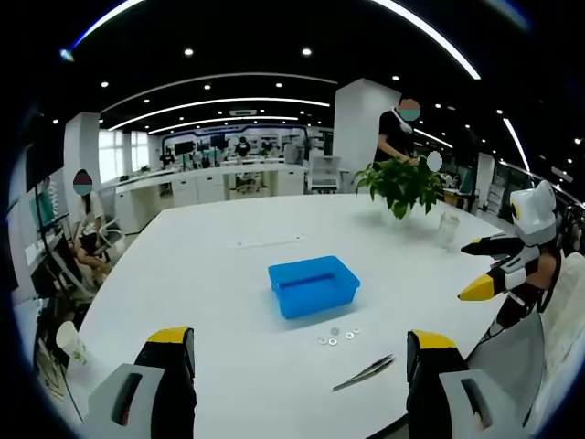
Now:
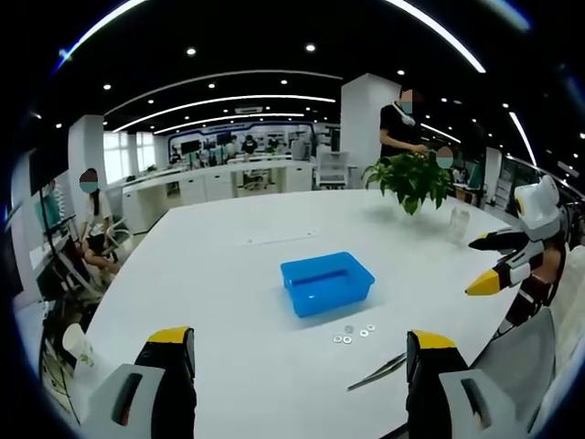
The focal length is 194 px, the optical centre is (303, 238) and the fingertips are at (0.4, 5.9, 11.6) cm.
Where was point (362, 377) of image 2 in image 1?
[347, 378]
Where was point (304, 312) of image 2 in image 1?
[291, 314]
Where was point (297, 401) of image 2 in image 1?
[284, 400]
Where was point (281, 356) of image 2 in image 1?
[268, 356]
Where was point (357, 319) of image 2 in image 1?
[343, 322]
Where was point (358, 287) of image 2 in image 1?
[345, 290]
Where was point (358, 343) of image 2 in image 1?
[344, 345]
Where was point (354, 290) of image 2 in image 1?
[340, 293]
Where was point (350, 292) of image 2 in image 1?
[336, 295]
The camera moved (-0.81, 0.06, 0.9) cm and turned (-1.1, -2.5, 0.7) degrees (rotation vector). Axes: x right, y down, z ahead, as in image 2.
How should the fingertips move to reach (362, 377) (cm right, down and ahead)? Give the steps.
Match in image 1: (347, 378)
Lens distortion: too large to triangulate
Estimated depth ≈ 22.5 cm
Right of the camera ≈ 9.0 cm
Down from the camera ≈ 20.9 cm
From the fingertips = (right, down, depth) - fingertips = (9.0, 20.9, 22.5) - (0.4, 5.9, 11.6) = (8.6, 15.0, 10.9) cm
Between the fingers? no
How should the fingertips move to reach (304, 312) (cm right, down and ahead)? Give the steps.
Match in image 1: (291, 314)
Lens distortion: small
Without the rotation = (291, 314) rotated by (1.1, 2.5, -0.7) degrees = (300, 310)
Shift in x = 300 - 304 = -4 px, too small to triangulate
Estimated depth ≈ 33.5 cm
Right of the camera ≈ 0.3 cm
Down from the camera ≈ 13.5 cm
From the fingertips = (right, down, depth) - fingertips = (0.3, 13.5, 33.5) - (0.4, 5.9, 11.6) = (-0.1, 7.6, 21.9) cm
Between the fingers? no
